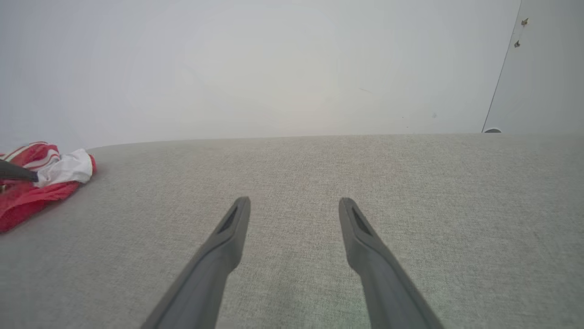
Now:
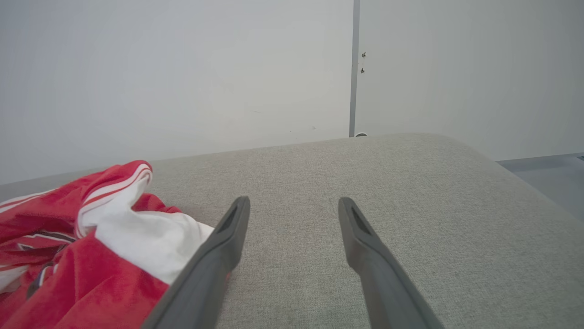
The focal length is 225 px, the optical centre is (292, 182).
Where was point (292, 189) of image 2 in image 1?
[458, 204]
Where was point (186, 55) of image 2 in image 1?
[296, 18]
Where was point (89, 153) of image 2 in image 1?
[186, 124]
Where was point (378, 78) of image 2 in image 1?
[539, 55]
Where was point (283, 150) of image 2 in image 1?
[415, 141]
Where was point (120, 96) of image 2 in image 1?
[220, 66]
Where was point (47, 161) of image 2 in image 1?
[150, 128]
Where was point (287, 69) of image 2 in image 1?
[418, 36]
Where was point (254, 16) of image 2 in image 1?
out of view
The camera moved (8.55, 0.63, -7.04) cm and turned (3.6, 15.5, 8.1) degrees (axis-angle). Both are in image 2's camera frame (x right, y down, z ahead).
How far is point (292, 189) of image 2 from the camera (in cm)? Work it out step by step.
Match in image 1: (458, 204)
Lens distortion: small
Without the rotation = (458, 204) rotated by (-3.6, -15.5, -8.1) degrees = (381, 198)
Shift in x = 381 − 292 = 89 px
Pixels from centre = 381 − 292 = 89 px
Depth = (focal length × move right − pixels from centre × move ahead) / shift = (225 × 8.55 − 89 × (-7.04)) / 89 = (1923.75 − (-626.56)) / 89 = 2550.31 / 89 = 28.7 cm
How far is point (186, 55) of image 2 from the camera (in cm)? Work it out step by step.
Match in image 1: (296, 18)
Lens distortion: small
Without the rotation = (296, 18) rotated by (-3.6, -15.5, -8.1) degrees = (213, 37)
Shift in x = 213 − 186 = 27 px
Pixels from centre = 213 − 292 = -79 px
Depth = (focal length × move right − pixels from centre × move ahead) / shift = (225 × 8.55 − (-79) × (-7.04)) / 27 = (1923.75 − 556.16) / 27 = 1367.59 / 27 = 50.7 cm
